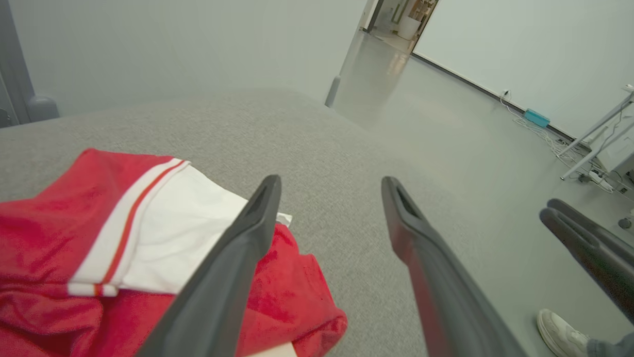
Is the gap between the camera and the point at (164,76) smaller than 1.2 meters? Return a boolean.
true
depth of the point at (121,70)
0.515 meters
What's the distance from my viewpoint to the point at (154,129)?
0.289 meters
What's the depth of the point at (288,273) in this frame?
0.165 meters
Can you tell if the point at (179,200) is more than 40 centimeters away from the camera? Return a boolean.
false
